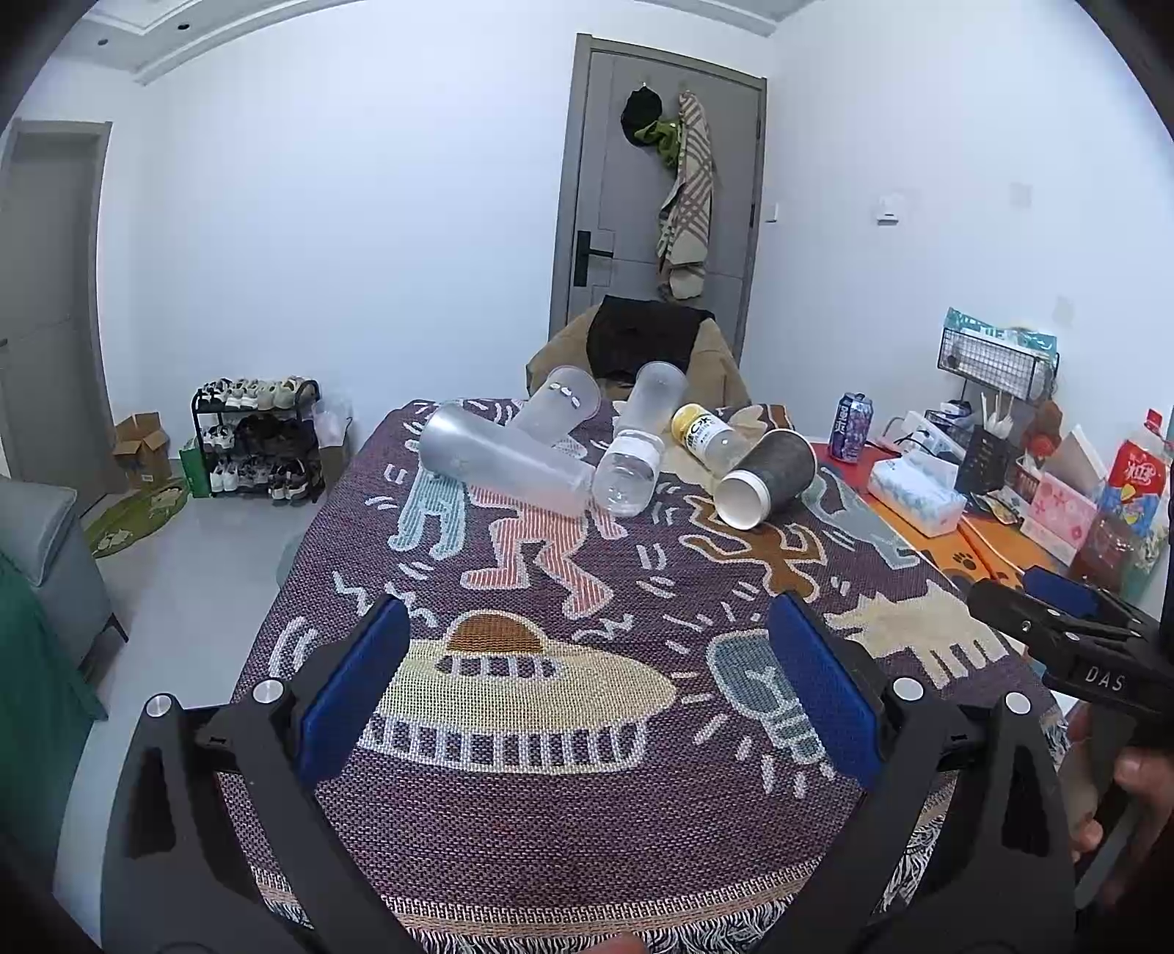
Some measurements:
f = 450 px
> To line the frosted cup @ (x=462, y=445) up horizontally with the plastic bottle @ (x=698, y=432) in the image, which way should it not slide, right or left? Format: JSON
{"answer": "left"}
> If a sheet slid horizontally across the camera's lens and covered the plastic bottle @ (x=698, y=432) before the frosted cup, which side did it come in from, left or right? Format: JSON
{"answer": "right"}
